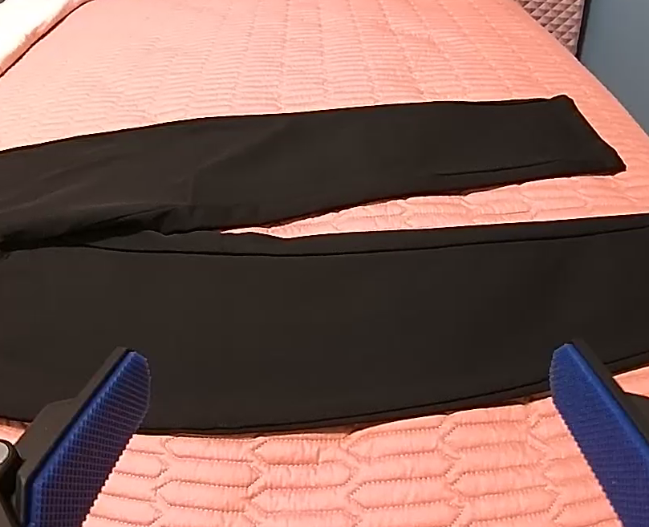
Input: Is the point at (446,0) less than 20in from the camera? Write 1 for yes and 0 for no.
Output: 0
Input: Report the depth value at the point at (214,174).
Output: 504mm or so.
